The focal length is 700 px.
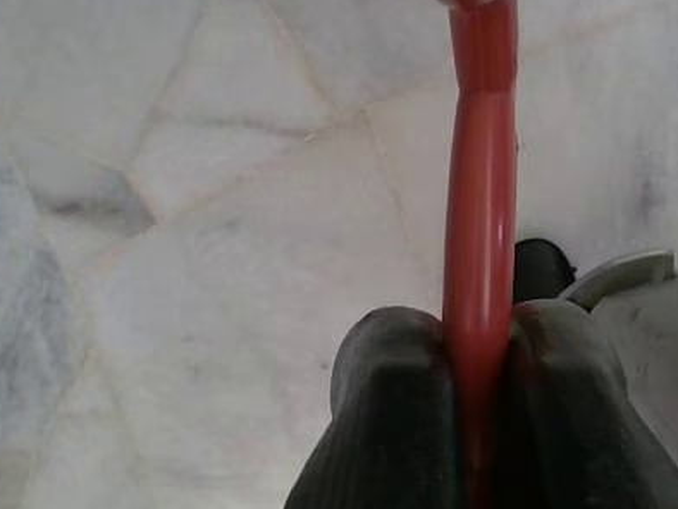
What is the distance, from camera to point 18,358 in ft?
2.29

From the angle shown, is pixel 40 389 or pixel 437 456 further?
pixel 40 389

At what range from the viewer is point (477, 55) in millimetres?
85

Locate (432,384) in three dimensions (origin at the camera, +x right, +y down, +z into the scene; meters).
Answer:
(0.010, 0.013, 0.070)

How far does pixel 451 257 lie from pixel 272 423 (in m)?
0.59

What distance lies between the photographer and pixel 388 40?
2.074 feet

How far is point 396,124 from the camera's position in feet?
2.06

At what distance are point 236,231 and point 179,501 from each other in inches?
10.21

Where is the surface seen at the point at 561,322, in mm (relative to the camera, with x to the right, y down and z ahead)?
(27, 8, 82)

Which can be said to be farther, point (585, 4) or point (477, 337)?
point (585, 4)

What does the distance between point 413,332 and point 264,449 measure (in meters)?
0.60

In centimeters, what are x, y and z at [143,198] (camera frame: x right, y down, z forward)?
(-17.8, -5.0, 67.3)

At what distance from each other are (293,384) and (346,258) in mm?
126

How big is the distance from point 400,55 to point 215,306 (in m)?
0.28

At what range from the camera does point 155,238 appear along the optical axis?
671 mm

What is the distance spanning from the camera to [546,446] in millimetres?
64

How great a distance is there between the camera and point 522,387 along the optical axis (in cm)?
7.2

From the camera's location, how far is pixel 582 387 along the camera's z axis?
68 millimetres

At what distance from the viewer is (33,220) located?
2.280 feet

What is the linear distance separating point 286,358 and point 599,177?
1.066 feet

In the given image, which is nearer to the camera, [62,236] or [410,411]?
[410,411]
